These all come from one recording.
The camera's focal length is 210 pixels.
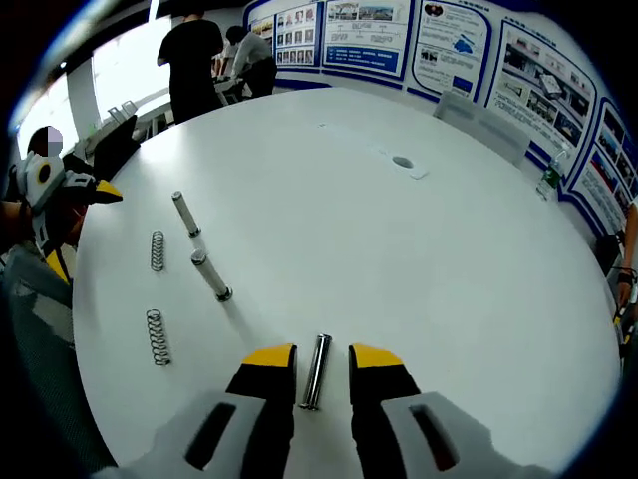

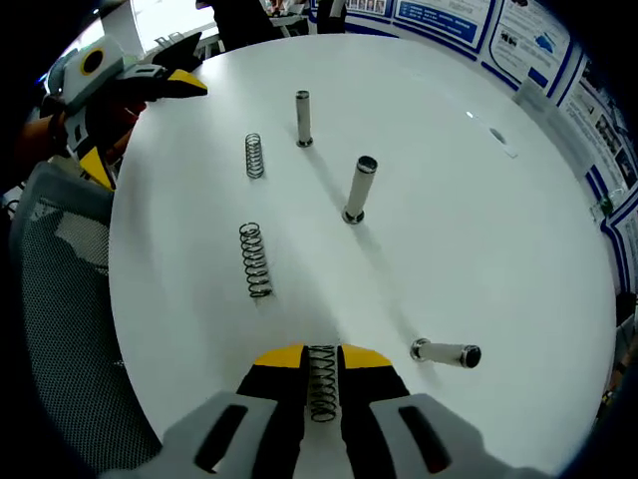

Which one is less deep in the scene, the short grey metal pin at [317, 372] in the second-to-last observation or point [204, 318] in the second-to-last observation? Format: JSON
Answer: {"answer": "short grey metal pin at [317, 372] in the second-to-last observation"}
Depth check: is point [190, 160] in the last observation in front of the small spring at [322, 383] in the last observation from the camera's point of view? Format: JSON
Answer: {"answer": false}
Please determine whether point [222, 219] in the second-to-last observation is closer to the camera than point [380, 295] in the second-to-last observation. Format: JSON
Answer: {"answer": false}
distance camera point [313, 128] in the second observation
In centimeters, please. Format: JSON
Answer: {"answer_cm": 19.9}
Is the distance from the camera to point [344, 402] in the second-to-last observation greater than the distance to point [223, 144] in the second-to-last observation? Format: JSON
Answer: {"answer": false}
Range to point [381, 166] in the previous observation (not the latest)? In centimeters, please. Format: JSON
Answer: {"answer_cm": 32.2}
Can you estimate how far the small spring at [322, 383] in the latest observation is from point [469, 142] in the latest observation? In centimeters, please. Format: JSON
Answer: {"answer_cm": 32.2}
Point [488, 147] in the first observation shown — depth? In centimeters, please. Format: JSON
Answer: {"answer_cm": 55.8}
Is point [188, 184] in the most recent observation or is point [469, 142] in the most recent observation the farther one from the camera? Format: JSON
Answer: {"answer": "point [469, 142] in the most recent observation"}
